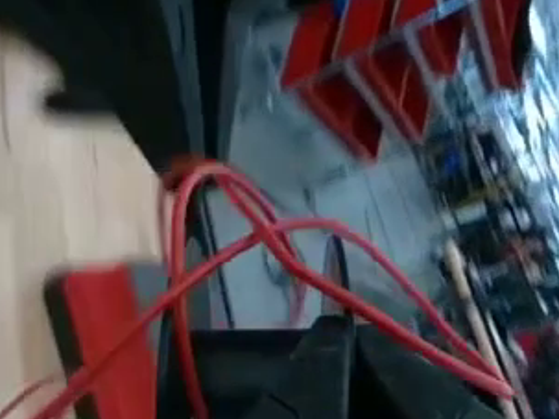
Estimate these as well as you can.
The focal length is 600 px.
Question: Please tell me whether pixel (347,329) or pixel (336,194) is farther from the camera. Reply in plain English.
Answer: Of pixel (347,329) and pixel (336,194), the more distant from the viewpoint is pixel (336,194).

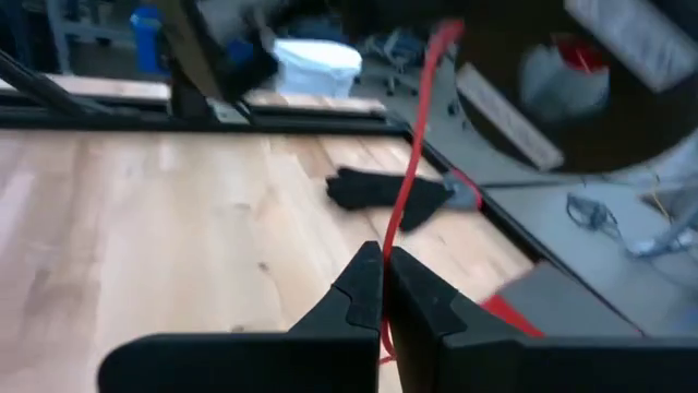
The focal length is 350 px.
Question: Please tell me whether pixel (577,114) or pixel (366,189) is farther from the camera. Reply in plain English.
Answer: Of pixel (577,114) and pixel (366,189), the more distant from the viewpoint is pixel (366,189).

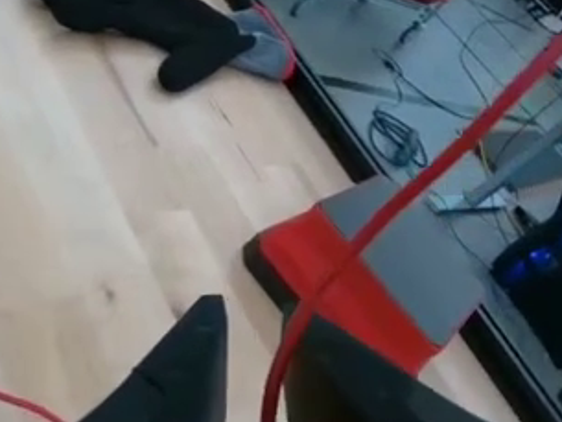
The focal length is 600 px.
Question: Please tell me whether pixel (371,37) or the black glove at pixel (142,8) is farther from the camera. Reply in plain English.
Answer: Of pixel (371,37) and the black glove at pixel (142,8), the more distant from the viewpoint is pixel (371,37).

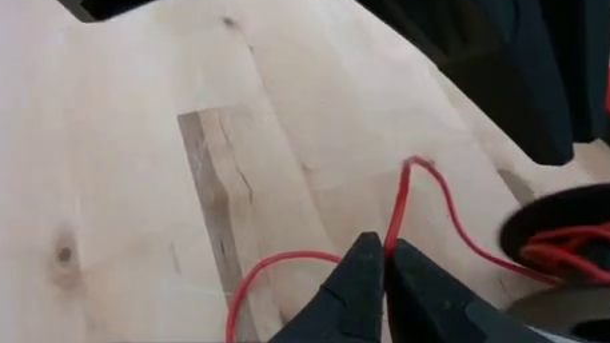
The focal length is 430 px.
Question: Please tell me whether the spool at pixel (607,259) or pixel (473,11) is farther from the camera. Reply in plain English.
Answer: Of the spool at pixel (607,259) and pixel (473,11), the more distant from the viewpoint is the spool at pixel (607,259).

